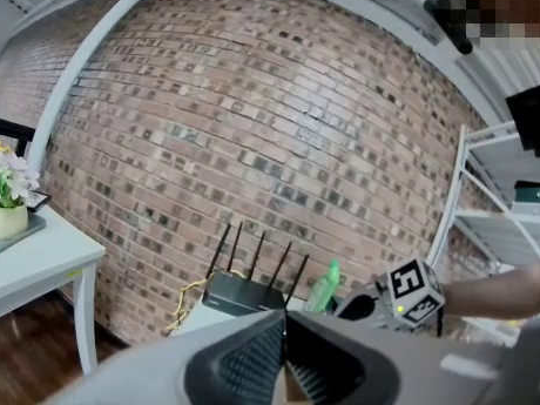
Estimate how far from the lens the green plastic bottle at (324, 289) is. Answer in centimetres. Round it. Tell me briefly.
Roughly 55 cm from the viewpoint.
